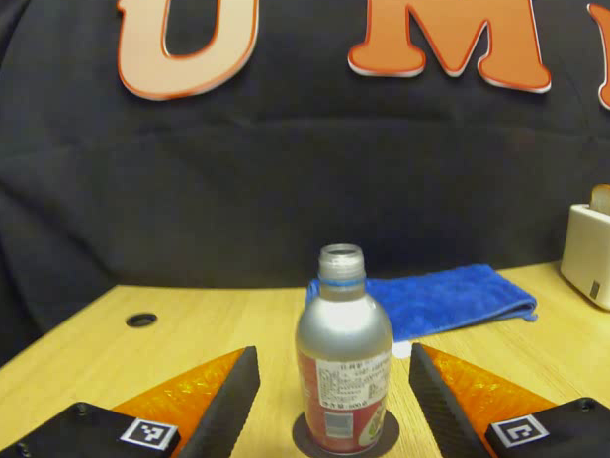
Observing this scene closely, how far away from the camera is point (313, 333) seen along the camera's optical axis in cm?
16.0

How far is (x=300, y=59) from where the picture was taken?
433mm

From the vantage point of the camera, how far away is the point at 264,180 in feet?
1.659

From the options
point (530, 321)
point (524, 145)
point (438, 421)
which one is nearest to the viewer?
point (438, 421)

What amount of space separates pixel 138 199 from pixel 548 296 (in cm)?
77.2

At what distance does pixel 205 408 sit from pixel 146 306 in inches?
19.01

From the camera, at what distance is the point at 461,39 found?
0.396 metres

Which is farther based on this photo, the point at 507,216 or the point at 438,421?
the point at 507,216

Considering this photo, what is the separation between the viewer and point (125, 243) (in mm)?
548

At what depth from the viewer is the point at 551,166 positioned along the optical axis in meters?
0.478

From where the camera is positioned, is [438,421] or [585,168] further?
[585,168]

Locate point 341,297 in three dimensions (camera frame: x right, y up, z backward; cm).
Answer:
(1.9, -4.1, -16.2)

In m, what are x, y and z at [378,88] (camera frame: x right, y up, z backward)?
(0.113, 0.253, -0.446)

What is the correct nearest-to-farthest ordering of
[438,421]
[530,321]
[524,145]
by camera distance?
[438,421] → [530,321] → [524,145]

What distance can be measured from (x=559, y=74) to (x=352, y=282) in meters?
0.642

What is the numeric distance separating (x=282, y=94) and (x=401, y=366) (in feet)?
1.520

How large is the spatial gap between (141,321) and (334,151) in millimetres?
444

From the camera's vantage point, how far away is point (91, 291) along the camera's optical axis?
562 millimetres

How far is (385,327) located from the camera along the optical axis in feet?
0.535

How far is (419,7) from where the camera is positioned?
382mm

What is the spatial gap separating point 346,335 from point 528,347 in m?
0.329

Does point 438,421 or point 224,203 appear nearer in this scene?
point 438,421

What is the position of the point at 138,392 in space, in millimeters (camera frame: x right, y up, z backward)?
(-195, -212, -282)
